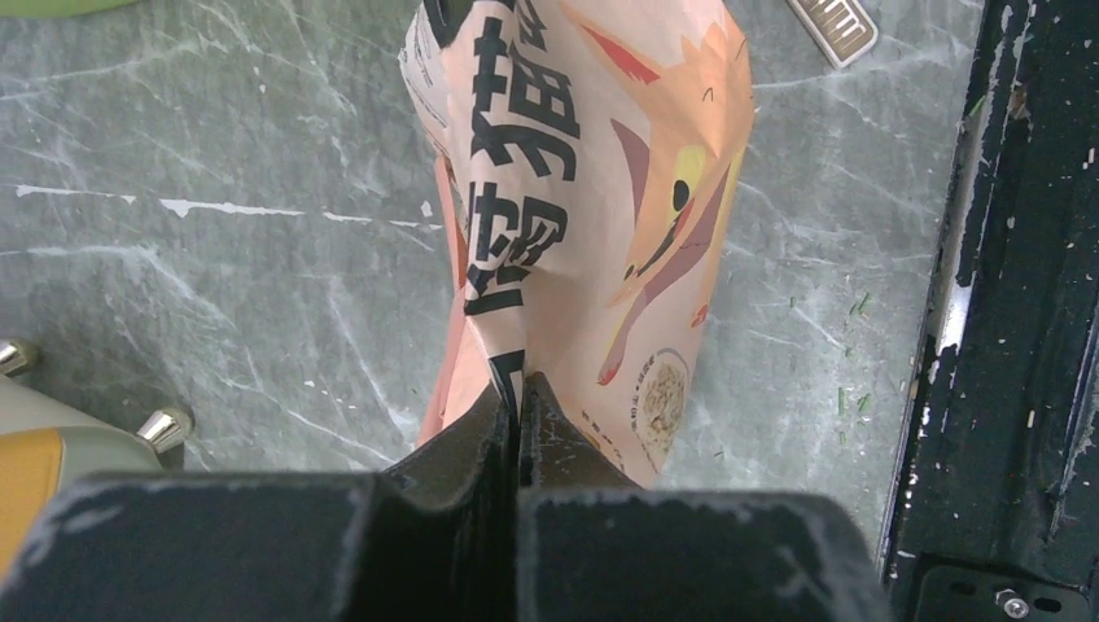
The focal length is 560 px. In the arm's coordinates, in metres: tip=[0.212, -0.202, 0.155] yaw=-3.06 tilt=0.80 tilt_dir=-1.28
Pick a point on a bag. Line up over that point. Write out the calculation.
Bag: at (585, 109)
Going straight down, the gripper lands at: (598, 318)
Gap right in the picture ~ 0.016 m (measured in the arm's xy plane; from this camera angle, the point appears left of the landing spot)
Gap up in the picture ~ 0.069 m
Picture right, in the arm's axes = (cos(yaw), sin(yaw)) = (cos(-3.06), sin(-3.06)) = (-0.997, -0.082)
Picture up, in the arm's axes = (-sin(yaw), cos(yaw)) = (0.082, -0.997)
Move = gap right * picture right + gap up * picture up = 0.016 * (-0.997, -0.082) + 0.069 * (0.082, -0.997) = (-0.010, -0.070) m
New position = tip + move = (0.212, -0.202) + (-0.010, -0.070) = (0.202, -0.272) m
Distance to move = sqrt((-0.010)**2 + (-0.070)**2) = 0.071 m
Lined up before the move (within 0.02 m)? 0.071 >= 0.02, so no
